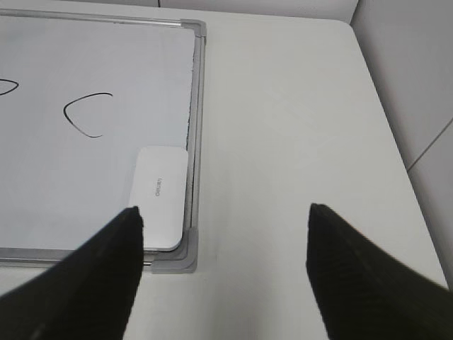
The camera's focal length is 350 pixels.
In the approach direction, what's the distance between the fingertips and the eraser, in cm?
Around 23.8 centimeters forward.
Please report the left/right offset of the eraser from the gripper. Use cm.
Roughly 6.7 centimeters left.
